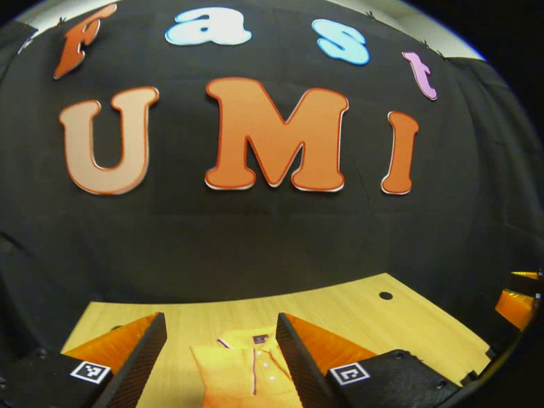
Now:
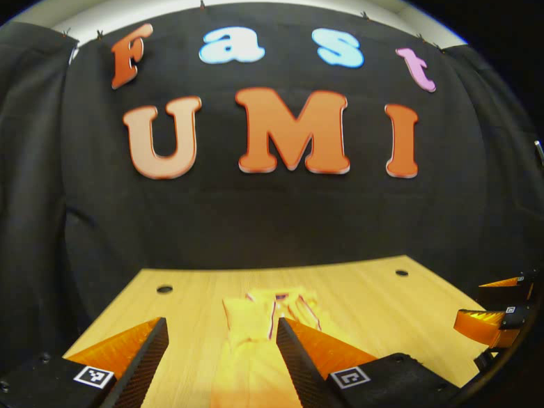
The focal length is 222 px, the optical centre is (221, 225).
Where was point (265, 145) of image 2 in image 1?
[242, 153]
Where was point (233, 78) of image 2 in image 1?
[206, 65]
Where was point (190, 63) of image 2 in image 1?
[151, 46]
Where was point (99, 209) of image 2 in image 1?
[32, 232]
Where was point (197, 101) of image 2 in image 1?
[153, 92]
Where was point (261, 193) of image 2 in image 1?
[232, 215]
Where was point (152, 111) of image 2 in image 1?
[94, 105]
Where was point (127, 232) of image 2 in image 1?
[67, 261]
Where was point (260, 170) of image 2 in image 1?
[232, 186]
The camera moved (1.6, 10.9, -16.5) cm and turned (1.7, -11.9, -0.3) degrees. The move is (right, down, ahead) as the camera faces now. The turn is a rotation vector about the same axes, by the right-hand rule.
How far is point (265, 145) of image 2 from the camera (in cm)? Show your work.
Match in image 1: (242, 153)
Lens distortion: too large to triangulate
Depth ≈ 65.4 cm
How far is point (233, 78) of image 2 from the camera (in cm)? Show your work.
Match in image 1: (206, 65)
Lens distortion: too large to triangulate
Depth ≈ 59.4 cm
